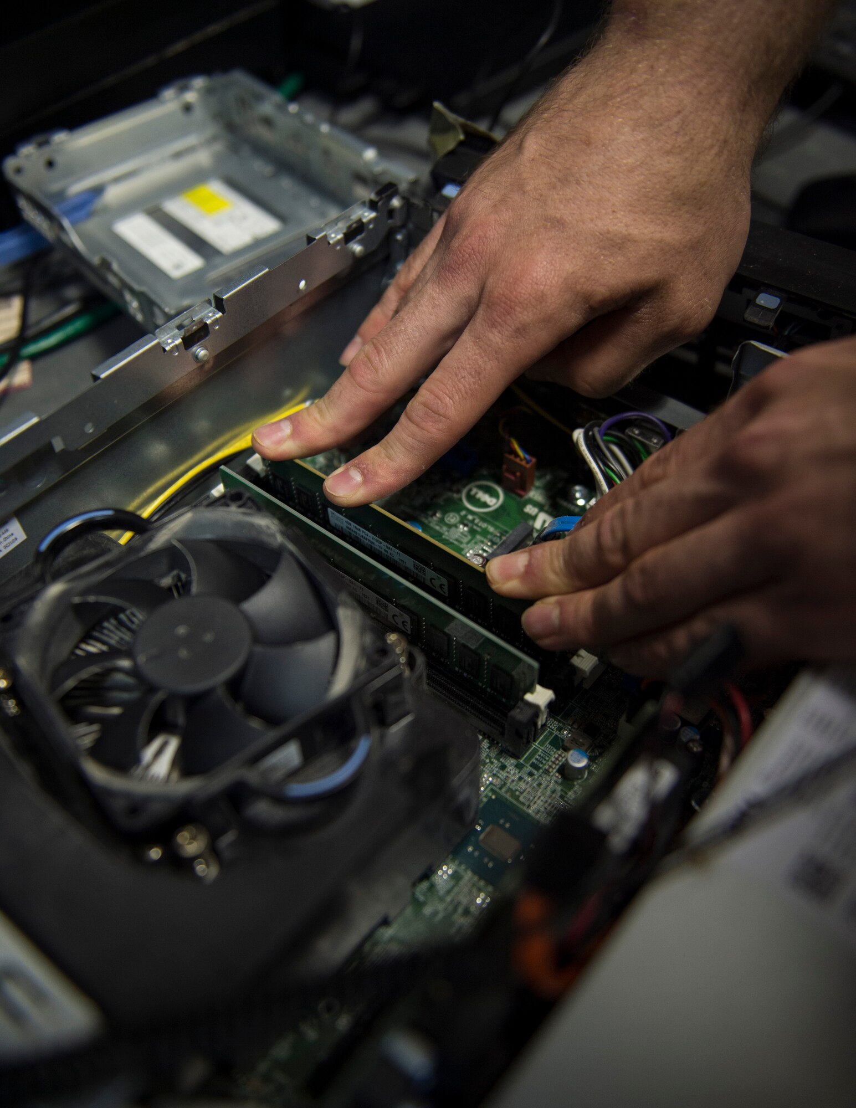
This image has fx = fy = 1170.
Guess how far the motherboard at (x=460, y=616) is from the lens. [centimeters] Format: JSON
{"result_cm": 33.0}
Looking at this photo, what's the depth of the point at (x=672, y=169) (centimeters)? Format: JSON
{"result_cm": 36.2}
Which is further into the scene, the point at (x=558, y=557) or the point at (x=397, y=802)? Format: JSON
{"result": "point at (x=558, y=557)"}
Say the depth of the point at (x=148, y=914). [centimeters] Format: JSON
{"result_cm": 26.7}
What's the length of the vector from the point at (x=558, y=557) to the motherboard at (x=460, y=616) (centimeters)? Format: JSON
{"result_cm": 3.2}
